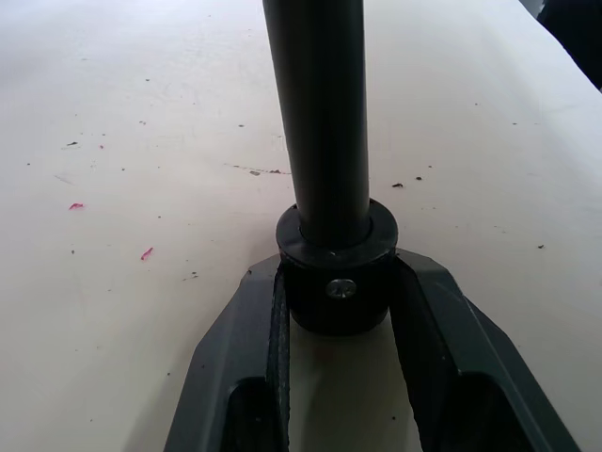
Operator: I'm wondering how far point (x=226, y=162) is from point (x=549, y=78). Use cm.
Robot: ~17.6 centimeters
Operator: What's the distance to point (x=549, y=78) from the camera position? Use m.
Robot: ~0.194 meters
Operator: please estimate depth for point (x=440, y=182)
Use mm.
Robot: ~136 millimeters
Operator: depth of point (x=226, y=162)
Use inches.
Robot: ~5.8 inches
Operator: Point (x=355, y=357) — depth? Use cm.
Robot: ~9.1 centimeters
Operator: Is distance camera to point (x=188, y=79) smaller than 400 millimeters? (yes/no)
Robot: Yes
